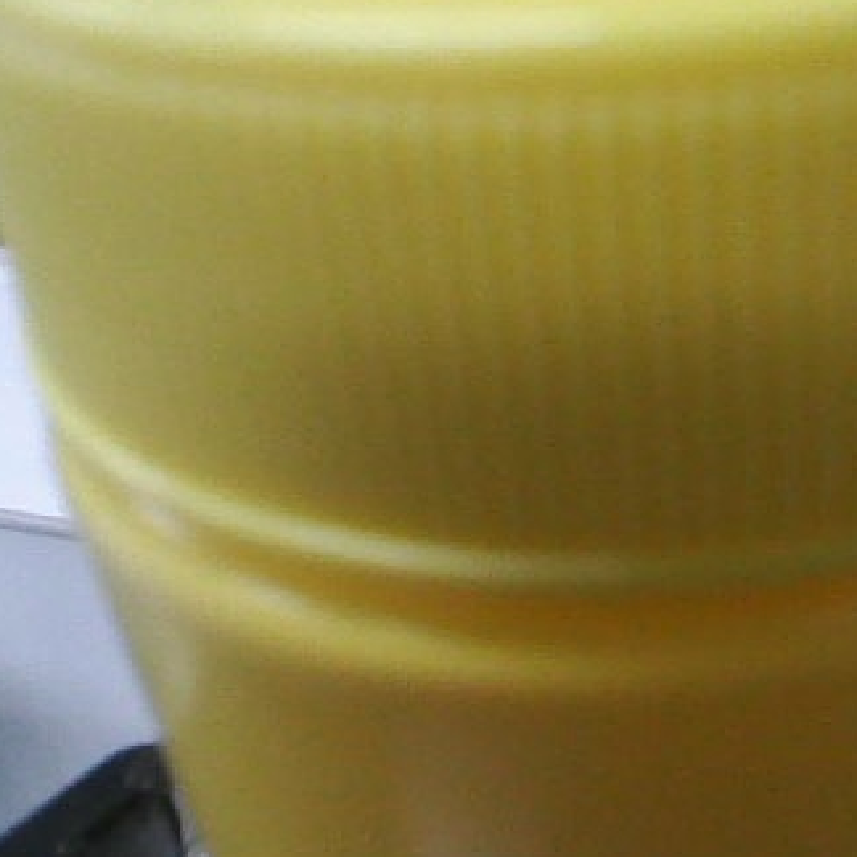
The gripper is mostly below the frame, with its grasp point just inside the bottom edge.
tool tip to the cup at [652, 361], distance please ~4.7cm
